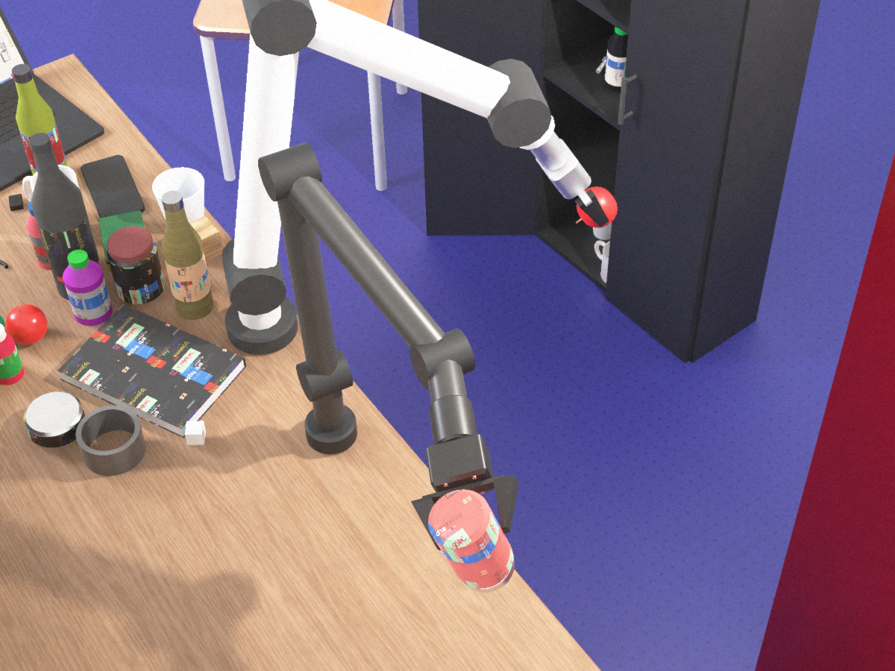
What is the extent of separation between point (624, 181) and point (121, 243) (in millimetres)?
1180

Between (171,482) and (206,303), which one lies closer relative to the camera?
(171,482)

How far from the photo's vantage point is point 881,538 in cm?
212.2

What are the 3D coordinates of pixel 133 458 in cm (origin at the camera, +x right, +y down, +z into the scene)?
(-44.8, 17.6, 208.2)

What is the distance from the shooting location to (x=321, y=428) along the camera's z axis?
208.3 cm

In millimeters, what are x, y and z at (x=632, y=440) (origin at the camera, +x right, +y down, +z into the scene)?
(385, 220, 3040)

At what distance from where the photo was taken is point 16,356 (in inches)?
85.97

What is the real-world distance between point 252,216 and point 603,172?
134.1cm

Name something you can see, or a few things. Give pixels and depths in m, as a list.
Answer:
- bottle (86,289): 2.226 m

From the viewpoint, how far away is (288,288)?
3361 millimetres

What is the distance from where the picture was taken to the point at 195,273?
2.22m

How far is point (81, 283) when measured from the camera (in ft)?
7.28

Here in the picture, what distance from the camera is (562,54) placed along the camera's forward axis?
10.202 ft

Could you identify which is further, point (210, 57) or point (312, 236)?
point (210, 57)

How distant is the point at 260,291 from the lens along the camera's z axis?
7.042ft

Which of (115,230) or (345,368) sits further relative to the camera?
(115,230)

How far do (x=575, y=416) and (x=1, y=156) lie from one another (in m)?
1.27

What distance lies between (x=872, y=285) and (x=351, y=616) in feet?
2.64
